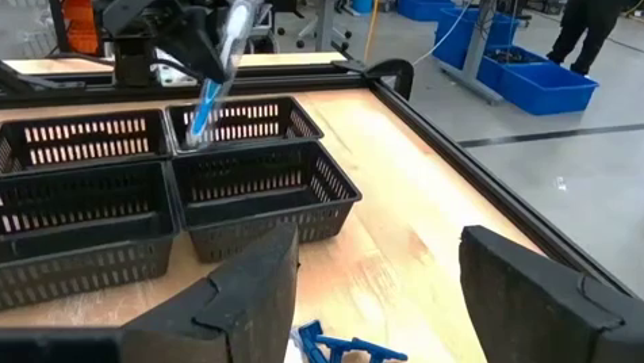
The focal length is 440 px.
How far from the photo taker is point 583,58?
3.058 m

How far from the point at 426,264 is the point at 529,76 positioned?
3.051 metres

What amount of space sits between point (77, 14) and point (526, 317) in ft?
9.250

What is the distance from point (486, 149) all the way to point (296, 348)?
2.292 meters

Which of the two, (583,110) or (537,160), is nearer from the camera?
(537,160)

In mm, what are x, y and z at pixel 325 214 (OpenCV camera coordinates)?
(3, 29, 383)

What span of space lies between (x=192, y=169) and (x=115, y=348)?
0.407m

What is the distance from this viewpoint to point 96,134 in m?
0.476

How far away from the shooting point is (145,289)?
35.1 cm

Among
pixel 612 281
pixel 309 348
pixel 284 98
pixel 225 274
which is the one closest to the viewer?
pixel 225 274

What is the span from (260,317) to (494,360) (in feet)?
0.158

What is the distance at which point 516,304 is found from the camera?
0.252 ft

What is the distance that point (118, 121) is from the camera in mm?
482

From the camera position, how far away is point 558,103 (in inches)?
111.43

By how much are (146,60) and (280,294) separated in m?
0.595

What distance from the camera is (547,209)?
196.5 centimetres

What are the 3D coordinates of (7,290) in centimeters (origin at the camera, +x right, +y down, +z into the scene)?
(-21.6, 7.5, 30.5)

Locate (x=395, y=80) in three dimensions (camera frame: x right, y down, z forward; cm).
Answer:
(13.0, -17.7, 75.5)

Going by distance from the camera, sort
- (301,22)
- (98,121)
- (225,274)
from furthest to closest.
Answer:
(301,22), (98,121), (225,274)

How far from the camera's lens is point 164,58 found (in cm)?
64.9

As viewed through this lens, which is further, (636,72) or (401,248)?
(636,72)

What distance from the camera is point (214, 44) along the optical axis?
0.425m

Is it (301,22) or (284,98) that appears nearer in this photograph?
(284,98)
